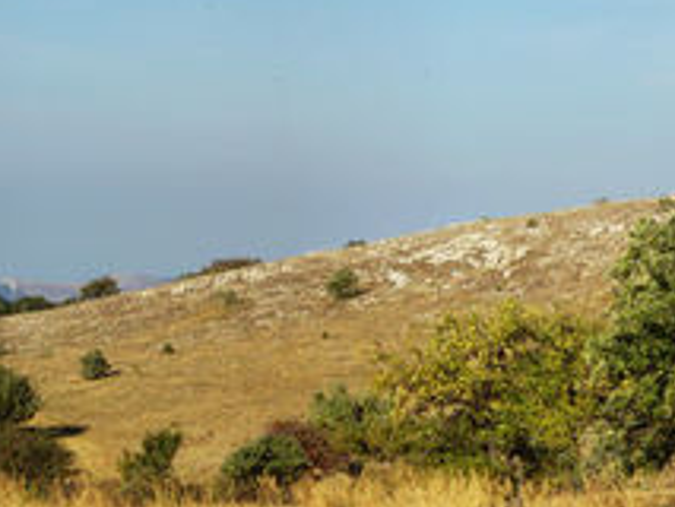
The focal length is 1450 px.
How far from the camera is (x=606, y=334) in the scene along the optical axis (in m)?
19.0

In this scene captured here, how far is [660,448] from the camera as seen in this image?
19315 millimetres

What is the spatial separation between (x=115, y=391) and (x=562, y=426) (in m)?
36.3

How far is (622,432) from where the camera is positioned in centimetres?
1944

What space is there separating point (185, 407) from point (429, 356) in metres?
27.3

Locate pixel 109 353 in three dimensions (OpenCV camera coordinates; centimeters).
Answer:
(-1036, 475, 7170)

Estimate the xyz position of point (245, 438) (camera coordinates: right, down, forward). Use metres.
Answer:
(-2.68, 5.94, 47.56)

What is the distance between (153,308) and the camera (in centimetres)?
8177

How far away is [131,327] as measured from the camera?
77.8 m

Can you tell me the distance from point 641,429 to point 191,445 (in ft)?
99.3

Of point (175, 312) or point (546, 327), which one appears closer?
point (546, 327)

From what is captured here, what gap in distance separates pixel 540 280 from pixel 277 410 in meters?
27.5

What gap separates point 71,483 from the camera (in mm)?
32489

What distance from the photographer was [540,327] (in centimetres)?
2946

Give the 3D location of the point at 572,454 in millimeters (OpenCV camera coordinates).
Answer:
(4805, 4070, 28839)

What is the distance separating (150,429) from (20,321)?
34.6 metres

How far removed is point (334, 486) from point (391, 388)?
1776 cm

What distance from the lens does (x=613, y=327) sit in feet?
62.2

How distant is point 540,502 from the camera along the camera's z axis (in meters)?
11.0
